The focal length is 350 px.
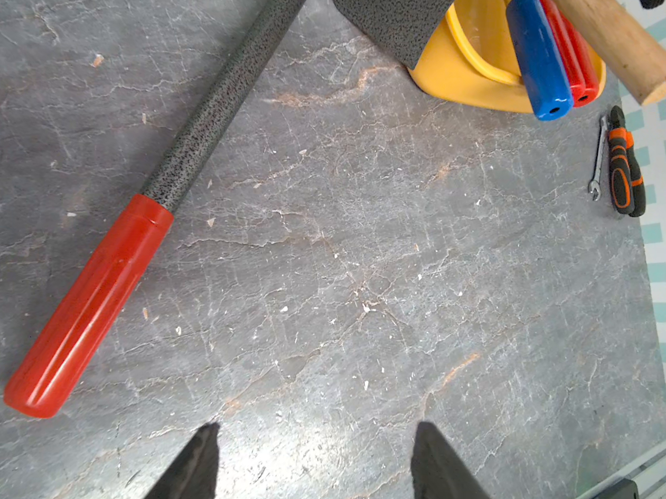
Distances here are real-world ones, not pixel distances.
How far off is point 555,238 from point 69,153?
0.490 meters

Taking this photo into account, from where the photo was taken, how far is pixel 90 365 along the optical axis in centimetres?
18.8

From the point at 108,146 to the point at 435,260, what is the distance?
27.3cm

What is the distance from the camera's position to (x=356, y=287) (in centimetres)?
28.6

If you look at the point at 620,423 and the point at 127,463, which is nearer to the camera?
the point at 127,463

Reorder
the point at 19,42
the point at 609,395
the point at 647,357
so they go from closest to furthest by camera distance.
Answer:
1. the point at 19,42
2. the point at 609,395
3. the point at 647,357

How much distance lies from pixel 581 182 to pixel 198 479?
0.569 m

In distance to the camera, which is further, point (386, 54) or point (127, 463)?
point (386, 54)

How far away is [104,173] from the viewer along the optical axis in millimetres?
203

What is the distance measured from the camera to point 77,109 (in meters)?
0.200

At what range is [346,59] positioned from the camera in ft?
1.019

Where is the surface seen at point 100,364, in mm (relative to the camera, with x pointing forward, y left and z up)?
(190, 131, -61)

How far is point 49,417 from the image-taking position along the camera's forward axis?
0.163 m

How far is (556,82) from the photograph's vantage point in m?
0.287

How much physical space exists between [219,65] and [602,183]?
0.540 meters

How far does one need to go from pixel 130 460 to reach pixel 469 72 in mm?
350

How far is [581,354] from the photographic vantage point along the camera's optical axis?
443mm

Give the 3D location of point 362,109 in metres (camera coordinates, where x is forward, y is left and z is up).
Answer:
(0.312, -0.025, 0.114)

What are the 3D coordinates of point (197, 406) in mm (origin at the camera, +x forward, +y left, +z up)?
(214, 85, -91)

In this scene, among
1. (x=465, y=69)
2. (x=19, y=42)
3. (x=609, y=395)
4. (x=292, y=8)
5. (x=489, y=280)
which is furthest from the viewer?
(x=609, y=395)

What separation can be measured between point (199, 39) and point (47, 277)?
0.573 feet

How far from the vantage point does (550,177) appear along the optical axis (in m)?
0.458
